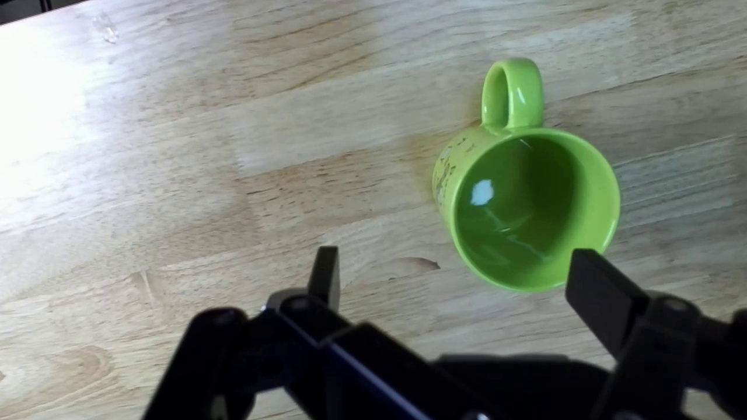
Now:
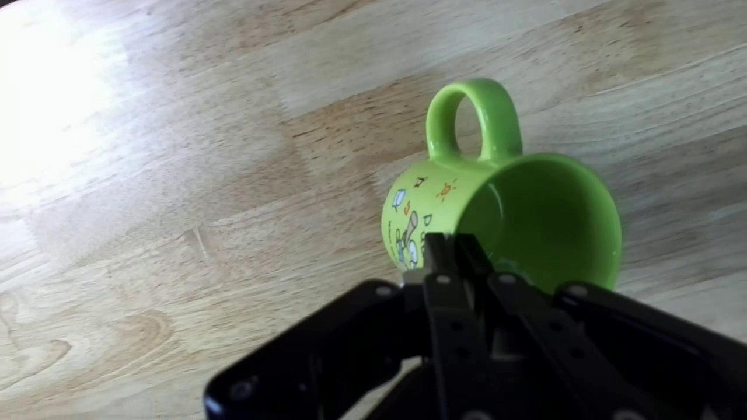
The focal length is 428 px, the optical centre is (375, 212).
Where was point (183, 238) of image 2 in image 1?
[130, 279]
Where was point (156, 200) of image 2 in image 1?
[104, 241]
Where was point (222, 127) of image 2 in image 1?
[177, 178]
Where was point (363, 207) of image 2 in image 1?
[310, 265]
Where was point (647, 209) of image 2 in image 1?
hidden
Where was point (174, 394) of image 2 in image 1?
out of view
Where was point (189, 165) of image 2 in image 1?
[141, 211]
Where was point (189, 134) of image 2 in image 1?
[143, 182]
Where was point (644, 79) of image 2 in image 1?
hidden
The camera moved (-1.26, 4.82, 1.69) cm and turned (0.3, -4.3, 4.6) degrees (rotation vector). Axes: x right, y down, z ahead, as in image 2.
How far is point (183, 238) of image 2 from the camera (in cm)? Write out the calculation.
Match in image 1: (130, 279)
Lens distortion: small
Without the rotation = (130, 279) rotated by (-0.3, 4.3, -4.6) degrees = (177, 296)
Disparity in y = 296 − 238 = 58 px
Pixels from centre = 296 − 212 = 84 px
Depth = (focal length × move down − pixels from centre × move ahead) / disparity = (428 × 4.82 − 84 × 1.69) / 58 = (2062.96 − 141.96) / 58 = 1921 / 58 = 33.1 cm
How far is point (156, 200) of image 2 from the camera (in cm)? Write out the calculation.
Match in image 1: (104, 241)
Lens distortion: small
Without the rotation = (104, 241) rotated by (-0.3, 4.3, -4.6) degrees = (150, 261)
Disparity in y = 261 − 200 = 61 px
Pixels from centre = 261 − 212 = 49 px
Depth = (focal length × move down − pixels from centre × move ahead) / disparity = (428 × 4.82 − 49 × 1.69) / 61 = (2062.96 − 82.81) / 61 = 1980.15 / 61 = 32.5 cm
